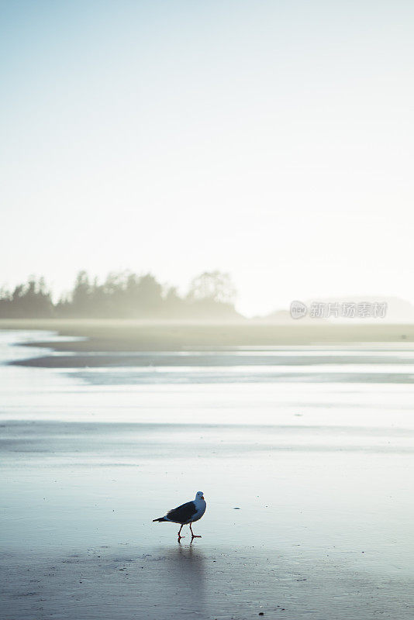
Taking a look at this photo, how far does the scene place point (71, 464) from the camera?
39.4 ft

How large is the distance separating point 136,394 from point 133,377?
709 cm

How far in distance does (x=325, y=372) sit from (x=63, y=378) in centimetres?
1094

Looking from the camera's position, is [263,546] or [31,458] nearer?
[263,546]

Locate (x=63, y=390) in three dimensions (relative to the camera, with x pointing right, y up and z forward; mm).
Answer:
(-4462, -2514, 24219)

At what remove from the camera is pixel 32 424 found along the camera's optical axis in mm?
16656

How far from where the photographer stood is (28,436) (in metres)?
14.9

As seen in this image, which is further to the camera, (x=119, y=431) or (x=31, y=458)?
(x=119, y=431)

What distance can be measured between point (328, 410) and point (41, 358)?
91.8 ft

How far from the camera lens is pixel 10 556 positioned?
23.9 feet

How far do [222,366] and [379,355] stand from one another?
14846mm

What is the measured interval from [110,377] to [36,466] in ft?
59.6

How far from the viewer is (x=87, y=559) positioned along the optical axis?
7.21m

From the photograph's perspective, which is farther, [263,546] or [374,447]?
[374,447]

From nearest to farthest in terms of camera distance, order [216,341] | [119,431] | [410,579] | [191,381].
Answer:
[410,579], [119,431], [191,381], [216,341]

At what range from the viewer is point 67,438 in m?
14.7

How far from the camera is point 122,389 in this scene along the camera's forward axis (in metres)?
24.8

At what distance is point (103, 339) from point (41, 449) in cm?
6678

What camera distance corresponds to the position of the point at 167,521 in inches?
336

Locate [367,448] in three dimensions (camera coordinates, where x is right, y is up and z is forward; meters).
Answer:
(2.81, -2.42, 13.66)

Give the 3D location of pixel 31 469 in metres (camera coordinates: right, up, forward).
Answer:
(-2.62, -2.38, 11.64)

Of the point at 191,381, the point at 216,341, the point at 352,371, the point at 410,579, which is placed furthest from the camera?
the point at 216,341

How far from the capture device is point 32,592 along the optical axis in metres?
6.32
